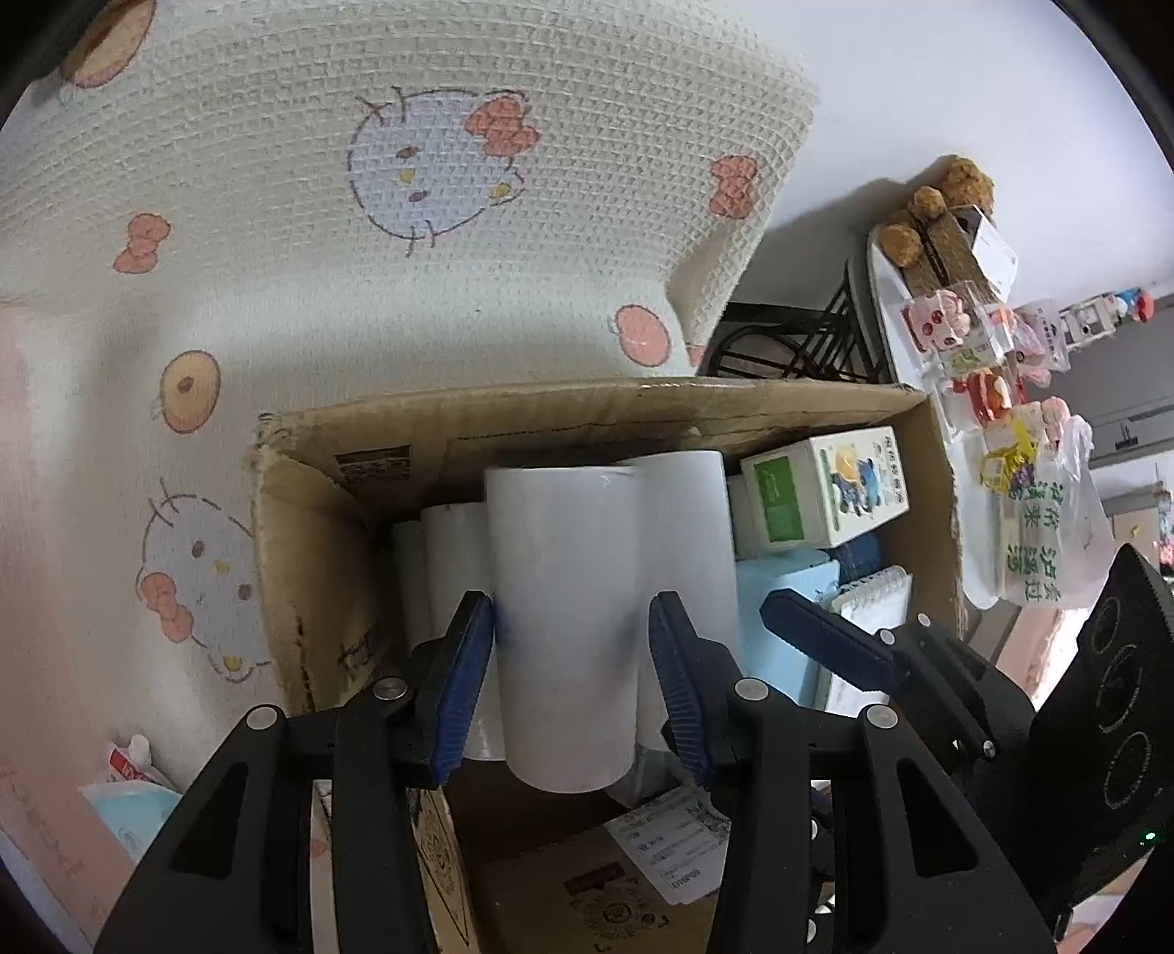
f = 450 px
toward the spiral-bound white notebook, the camera-relative depth direction for the white paper roll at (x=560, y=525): farther
Which way the white paper roll moves to reach the cardboard box at (x=340, y=472), left or right in the image: left.
Pushing the cardboard box at (x=340, y=472) to the spiral-bound white notebook moves it, in depth from the camera, farther
To reach the white paper roll, the spiral-bound white notebook would have to move horizontally in the image, toward the left.
